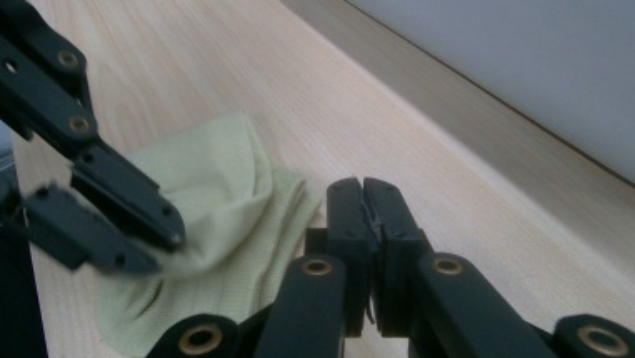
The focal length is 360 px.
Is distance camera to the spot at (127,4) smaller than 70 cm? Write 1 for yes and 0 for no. 1
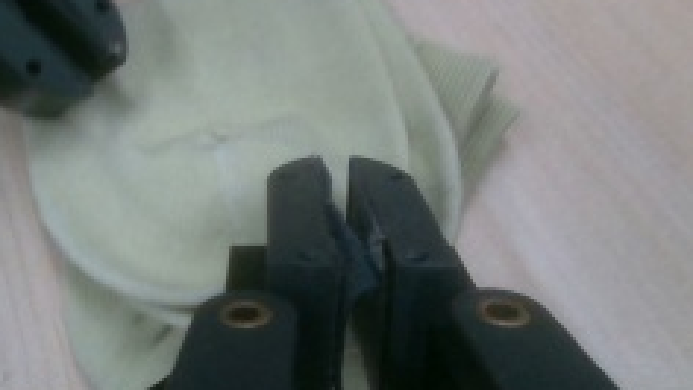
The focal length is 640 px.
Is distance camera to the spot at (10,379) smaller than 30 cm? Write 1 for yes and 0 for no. 1
